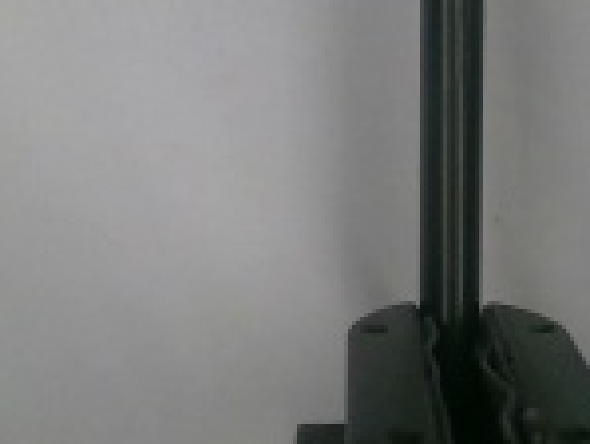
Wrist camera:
Can you tell how far the point at <100, 362> is from the camera, in cm? 13.0 cm.
Straight-line distance, the point at <473, 394> to the point at <100, 362>, in cm? 6.4 cm.
Please give distance of the point at <168, 251> from the point at <104, 362>. Give it in cm. 1.9 cm.
